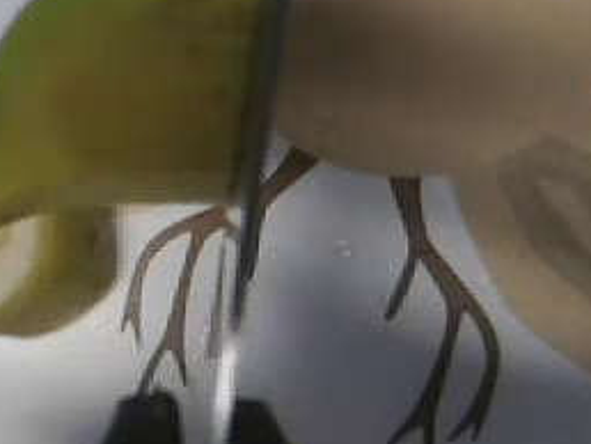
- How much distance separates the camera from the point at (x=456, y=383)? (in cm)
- 21.1 centimeters
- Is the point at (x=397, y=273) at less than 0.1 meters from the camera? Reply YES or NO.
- NO
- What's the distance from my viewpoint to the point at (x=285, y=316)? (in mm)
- 210 millimeters
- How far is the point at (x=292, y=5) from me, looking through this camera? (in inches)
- 8.3 inches
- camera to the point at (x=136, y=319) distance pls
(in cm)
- 21.0 centimeters
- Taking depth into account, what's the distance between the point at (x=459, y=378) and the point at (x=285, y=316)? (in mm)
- 33 millimeters
